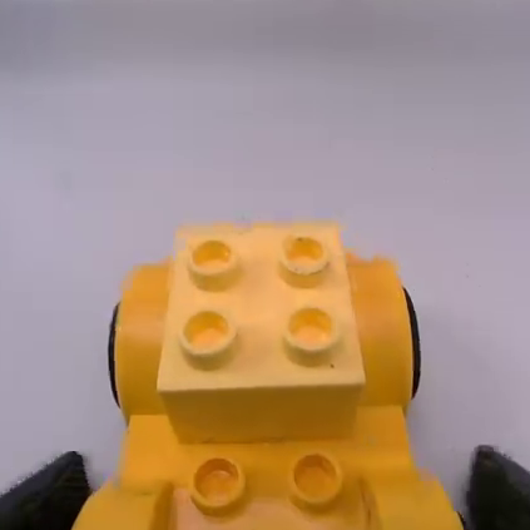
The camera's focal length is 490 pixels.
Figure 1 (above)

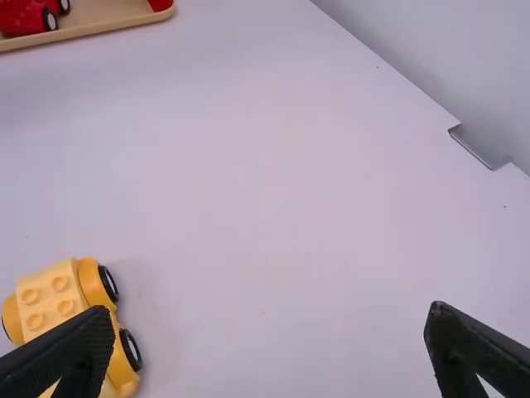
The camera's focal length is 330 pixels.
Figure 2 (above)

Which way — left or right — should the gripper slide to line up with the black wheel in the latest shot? left
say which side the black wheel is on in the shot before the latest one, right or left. right
